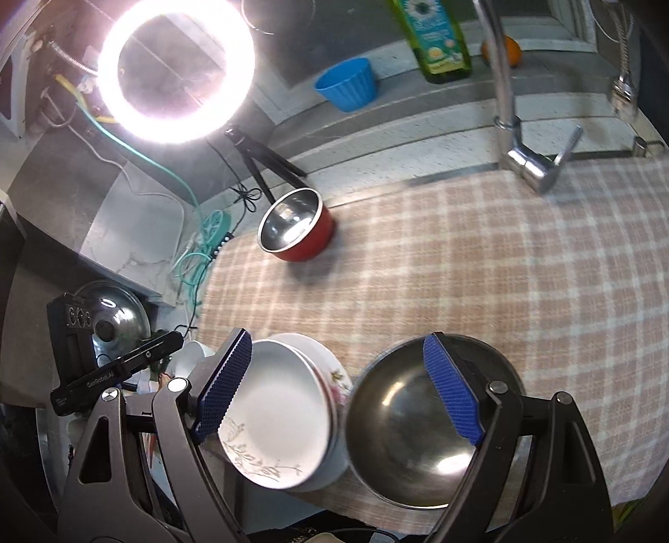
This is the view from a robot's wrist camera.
Q1. Tell me the distance from the viewpoint to the surface at (328, 387).
A1. 0.241 metres.

Q2. Estimate the camera's range to the surface at (398, 457).
A2. 0.177 metres.

Q3. For this image, determine the depth of the surface at (404, 470).
A3. 0.167 metres.

